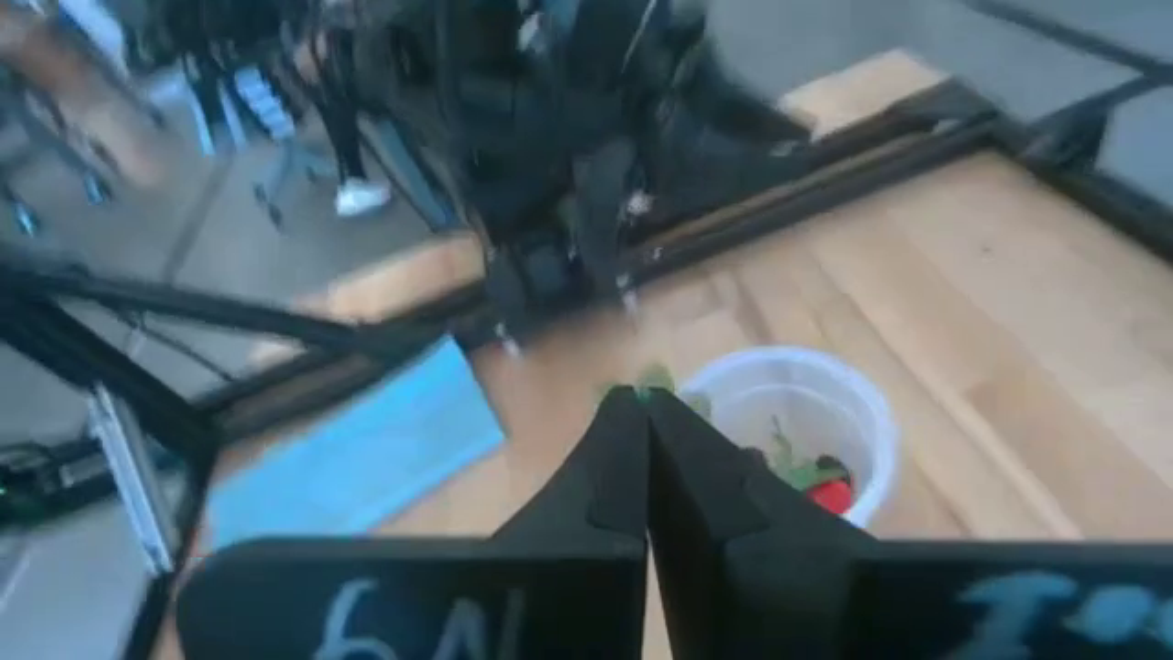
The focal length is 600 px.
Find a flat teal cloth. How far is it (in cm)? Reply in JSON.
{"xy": [358, 450], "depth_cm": 48.4}
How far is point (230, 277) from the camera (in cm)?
260.4
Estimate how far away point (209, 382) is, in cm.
57.9
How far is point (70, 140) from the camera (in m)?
3.660
